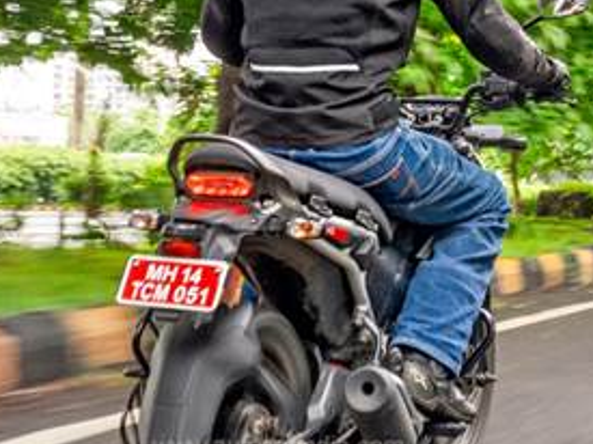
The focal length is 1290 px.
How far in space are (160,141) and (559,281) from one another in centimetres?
372

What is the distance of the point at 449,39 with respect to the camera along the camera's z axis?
26.2ft

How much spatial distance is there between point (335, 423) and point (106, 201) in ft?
19.8

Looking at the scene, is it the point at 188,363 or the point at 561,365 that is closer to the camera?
the point at 188,363

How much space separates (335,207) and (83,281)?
4.12 meters

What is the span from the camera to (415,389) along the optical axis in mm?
3462

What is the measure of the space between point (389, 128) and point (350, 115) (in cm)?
16

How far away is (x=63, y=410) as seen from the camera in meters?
4.89

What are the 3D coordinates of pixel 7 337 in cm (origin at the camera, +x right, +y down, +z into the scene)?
(-121, 48, 545)

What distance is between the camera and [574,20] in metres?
8.99

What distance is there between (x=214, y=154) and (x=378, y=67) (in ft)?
1.80

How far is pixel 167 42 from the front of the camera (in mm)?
8863

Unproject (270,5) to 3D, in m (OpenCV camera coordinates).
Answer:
(-0.07, -0.55, 3.26)

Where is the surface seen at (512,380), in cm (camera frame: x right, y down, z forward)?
(97, 71, 579)

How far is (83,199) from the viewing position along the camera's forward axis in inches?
360

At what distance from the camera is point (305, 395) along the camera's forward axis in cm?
319

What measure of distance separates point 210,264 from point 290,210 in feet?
0.90

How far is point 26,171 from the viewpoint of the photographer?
35.1 ft

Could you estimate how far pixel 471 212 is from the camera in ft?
11.9
